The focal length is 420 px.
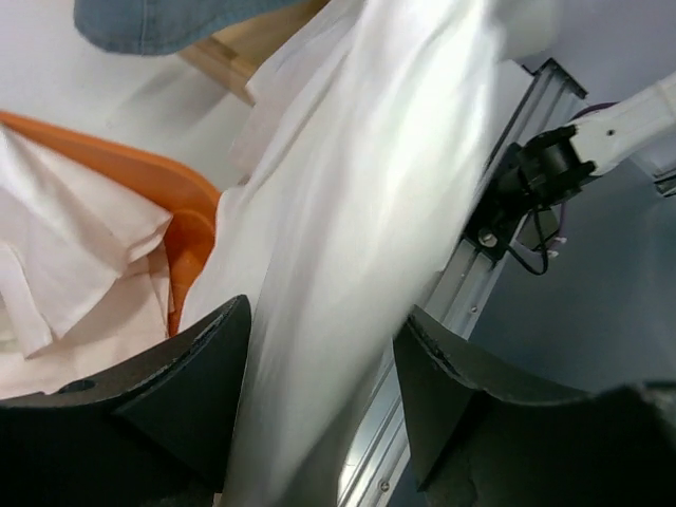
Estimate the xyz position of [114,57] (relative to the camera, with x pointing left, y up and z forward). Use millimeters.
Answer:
(264, 239, 490)

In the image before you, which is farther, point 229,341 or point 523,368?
point 523,368

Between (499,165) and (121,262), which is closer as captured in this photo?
(121,262)

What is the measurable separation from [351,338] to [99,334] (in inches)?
12.85

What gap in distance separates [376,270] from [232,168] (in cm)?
43.1

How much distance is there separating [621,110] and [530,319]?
0.923 feet

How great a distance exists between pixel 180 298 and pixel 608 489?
0.417 meters

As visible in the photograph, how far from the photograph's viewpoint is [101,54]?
1.596ft

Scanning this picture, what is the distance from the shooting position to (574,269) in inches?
24.56

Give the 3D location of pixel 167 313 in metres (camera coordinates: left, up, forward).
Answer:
(0.160, -0.052, 0.392)

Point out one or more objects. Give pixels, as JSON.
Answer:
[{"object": "white skirt", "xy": [349, 211]}]

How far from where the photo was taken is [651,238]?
0.697 m

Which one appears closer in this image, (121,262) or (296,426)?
(296,426)

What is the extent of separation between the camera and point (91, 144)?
0.289 metres

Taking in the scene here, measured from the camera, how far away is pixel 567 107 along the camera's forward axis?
2.367 feet

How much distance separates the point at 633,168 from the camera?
73.5 cm

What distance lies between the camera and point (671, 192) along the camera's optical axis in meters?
0.733

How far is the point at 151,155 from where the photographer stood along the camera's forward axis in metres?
0.301
